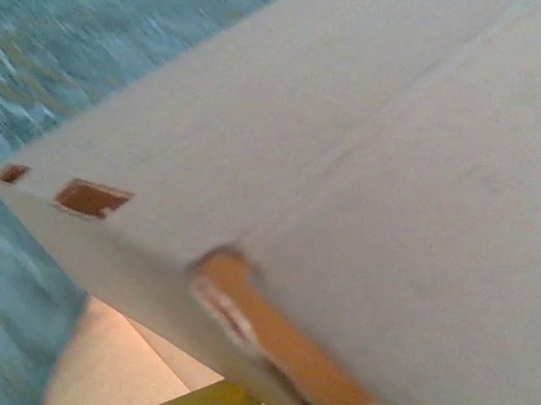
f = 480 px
Q: i need the depth for the spot at pixel 198,31
(Unit: centimeters) A rough figure will do. Number only.
A: 17
Q: i need the depth for the spot at pixel 99,333
(Unit: centimeters) A rough figure will do. Number only.
A: 13
Q: i need the depth for the spot at pixel 167,16
(Unit: centimeters) A rough figure will do. Number only.
A: 17
Q: i need the depth for the spot at pixel 81,28
(Unit: centimeters) A rough figure will do. Number only.
A: 16
Q: i need the depth for the spot at pixel 127,376
(Unit: centimeters) A rough figure will do. Number only.
A: 13
Q: i need the depth for the spot at pixel 4,237
(Unit: centimeters) A rough figure will do. Number only.
A: 13
Q: Tell me the distance from the viewpoint to the spot at pixel 89,70. (Unit: centimeters) A rough figure will do. Number only.
A: 15
